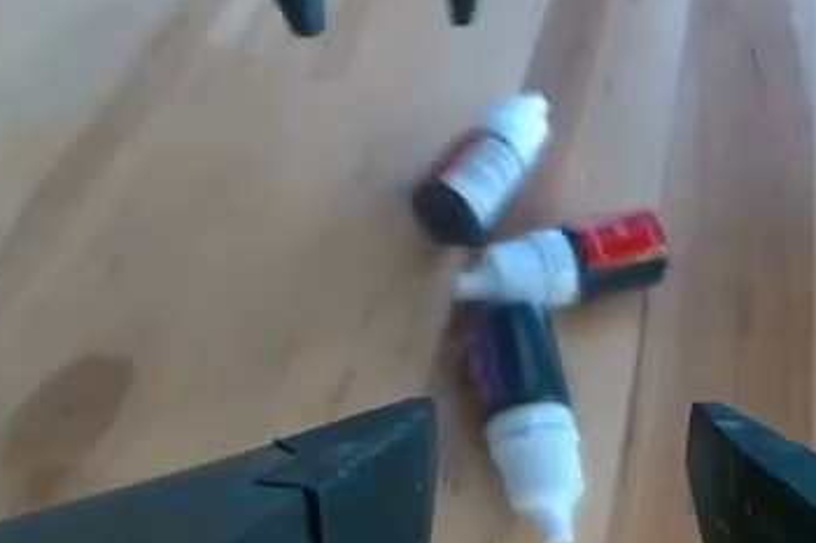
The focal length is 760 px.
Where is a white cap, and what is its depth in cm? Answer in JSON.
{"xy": [530, 429], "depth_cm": 14.5}
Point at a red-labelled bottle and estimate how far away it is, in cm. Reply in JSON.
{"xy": [584, 262], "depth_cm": 16.8}
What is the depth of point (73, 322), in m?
0.157
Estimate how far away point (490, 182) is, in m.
0.176
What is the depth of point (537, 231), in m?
0.174
